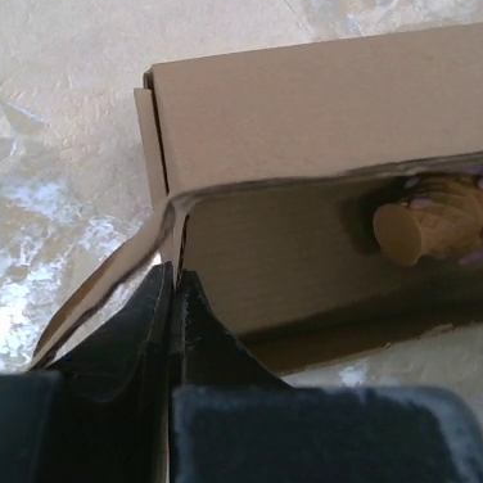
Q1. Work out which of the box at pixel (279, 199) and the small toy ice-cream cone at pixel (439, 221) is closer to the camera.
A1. When the box at pixel (279, 199) and the small toy ice-cream cone at pixel (439, 221) are compared by distance to the camera, the closer is the small toy ice-cream cone.

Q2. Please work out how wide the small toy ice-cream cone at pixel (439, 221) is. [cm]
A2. In reality, the small toy ice-cream cone at pixel (439, 221) is 4.1 centimeters wide.

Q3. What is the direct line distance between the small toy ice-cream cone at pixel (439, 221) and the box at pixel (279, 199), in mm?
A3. In the real scene, the small toy ice-cream cone at pixel (439, 221) and the box at pixel (279, 199) are separated by 60 millimeters, point to point.

